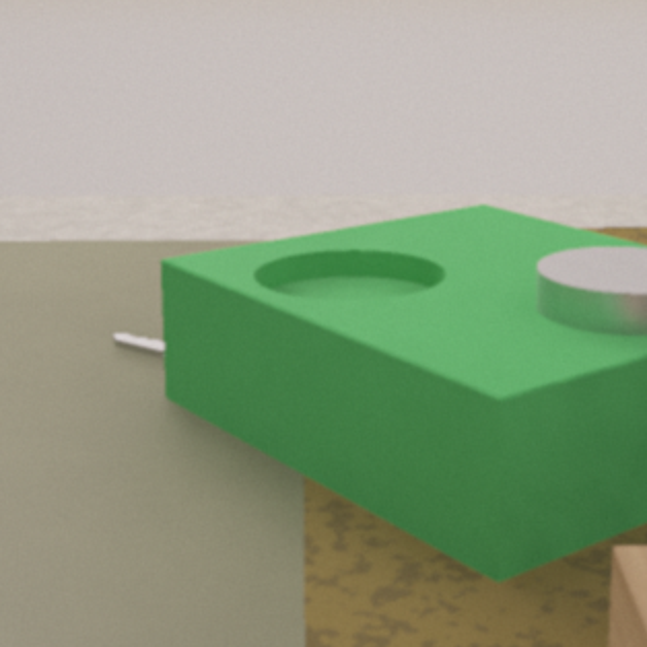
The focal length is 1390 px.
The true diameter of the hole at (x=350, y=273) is 1.8 in.
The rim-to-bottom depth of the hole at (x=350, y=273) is 0.3 in.
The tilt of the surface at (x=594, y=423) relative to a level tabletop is 90 deg.
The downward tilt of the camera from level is 17 deg.
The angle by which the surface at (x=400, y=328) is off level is 0 deg.
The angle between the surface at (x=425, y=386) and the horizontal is 90 deg.
